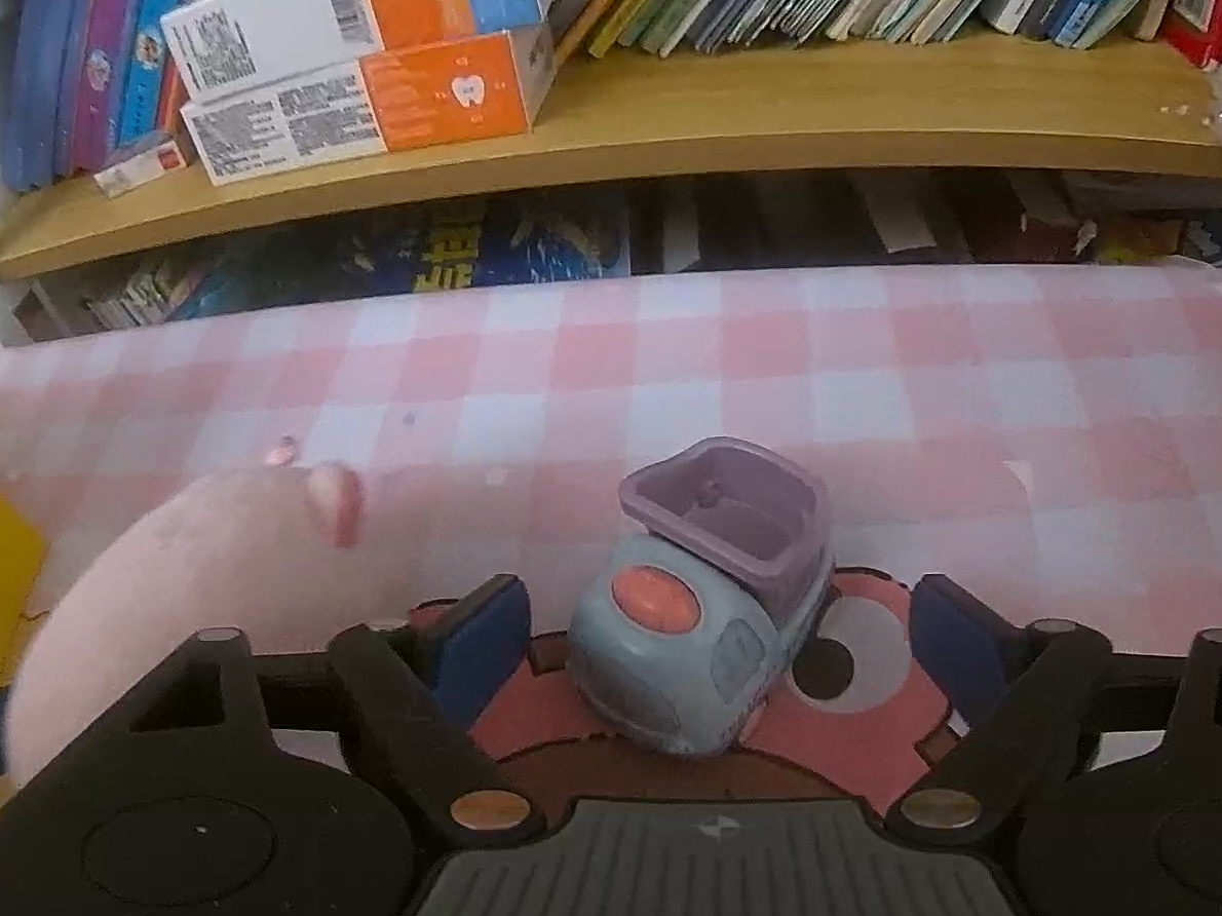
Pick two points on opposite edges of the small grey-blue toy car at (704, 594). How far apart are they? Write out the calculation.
Physical span ~ 6.4 cm
Edges: (649, 747), (759, 446)
Span in the image = sqrt((759 - 649)**2 + (747 - 446)**2) = 320 px
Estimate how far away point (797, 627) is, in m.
0.15
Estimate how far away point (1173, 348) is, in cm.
21.2
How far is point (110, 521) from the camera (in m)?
0.20
